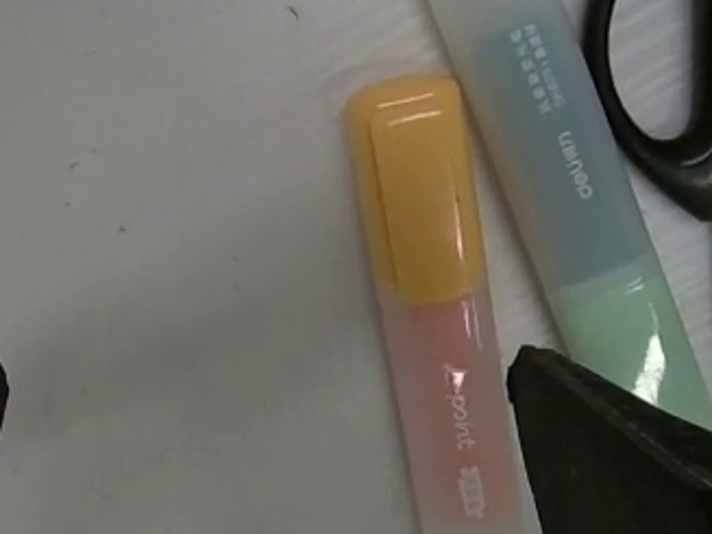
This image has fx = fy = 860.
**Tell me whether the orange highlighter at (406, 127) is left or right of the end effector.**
Right.

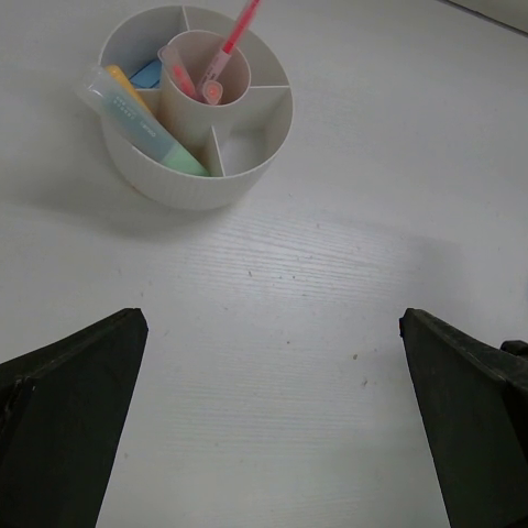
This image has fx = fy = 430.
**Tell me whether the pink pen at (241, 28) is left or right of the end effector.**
Left.

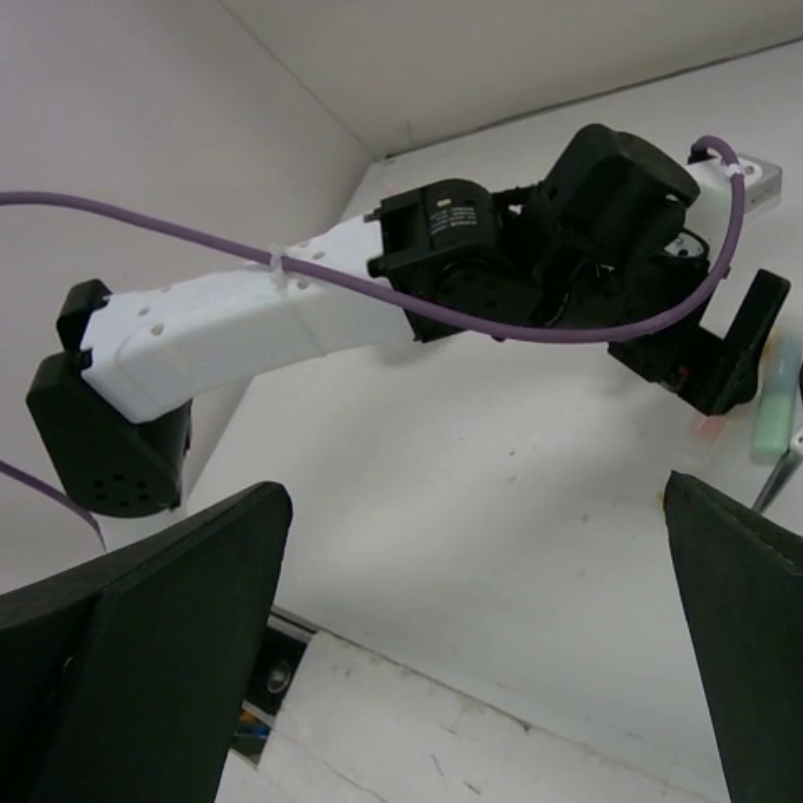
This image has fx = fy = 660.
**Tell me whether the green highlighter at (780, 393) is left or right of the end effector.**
Right.

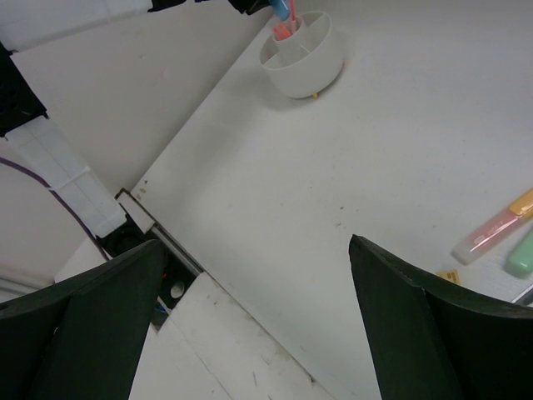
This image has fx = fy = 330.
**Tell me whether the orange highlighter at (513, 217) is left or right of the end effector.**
Right.

